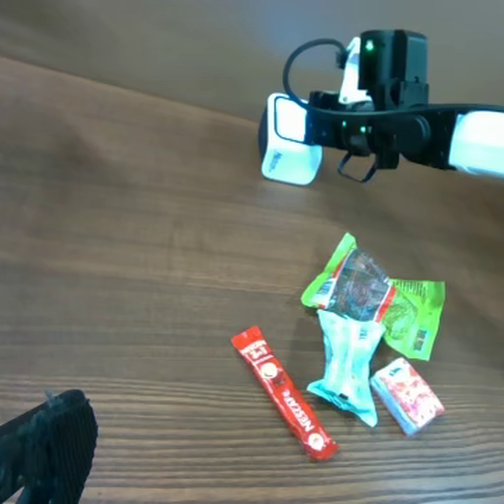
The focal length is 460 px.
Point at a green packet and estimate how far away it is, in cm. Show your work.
Pixel: (353, 289)
Edges: (326, 269), (437, 325)
Apparent span = sqrt((437 - 326)**2 + (325 - 269)**2) = 124 px
Actual span ~ 16.0 cm
Distance = focal length * actual span / apparent span = 460 * 16.0 / 124 = 59.4 cm
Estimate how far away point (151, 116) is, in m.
0.694
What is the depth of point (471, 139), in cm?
40.7
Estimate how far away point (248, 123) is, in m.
0.791
